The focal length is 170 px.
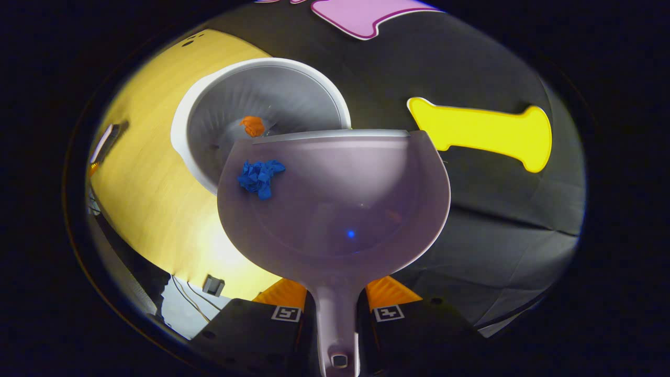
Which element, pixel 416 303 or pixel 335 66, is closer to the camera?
pixel 416 303

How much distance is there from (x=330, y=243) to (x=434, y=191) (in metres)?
0.113

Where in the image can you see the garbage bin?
(261,131)

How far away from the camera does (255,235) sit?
0.444 ft

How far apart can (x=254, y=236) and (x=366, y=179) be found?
12.6cm

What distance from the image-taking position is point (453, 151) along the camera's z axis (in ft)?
0.858

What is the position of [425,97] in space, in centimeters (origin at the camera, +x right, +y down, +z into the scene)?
(15.3, -18.5, 21.1)

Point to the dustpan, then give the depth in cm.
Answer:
[335,209], 17.1 cm

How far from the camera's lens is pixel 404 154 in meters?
0.160

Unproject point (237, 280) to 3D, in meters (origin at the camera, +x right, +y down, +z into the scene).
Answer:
(-0.276, 0.280, 0.346)

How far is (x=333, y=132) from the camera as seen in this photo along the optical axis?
0.163 metres

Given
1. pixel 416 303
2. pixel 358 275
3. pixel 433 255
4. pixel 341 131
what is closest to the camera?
pixel 416 303

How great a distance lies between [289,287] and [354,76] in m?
0.362

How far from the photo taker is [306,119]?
0.781ft

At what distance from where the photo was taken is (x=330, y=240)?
6.17 inches

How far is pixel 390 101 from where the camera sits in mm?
258

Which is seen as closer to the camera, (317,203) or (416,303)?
(416,303)

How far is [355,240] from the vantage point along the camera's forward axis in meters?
0.156
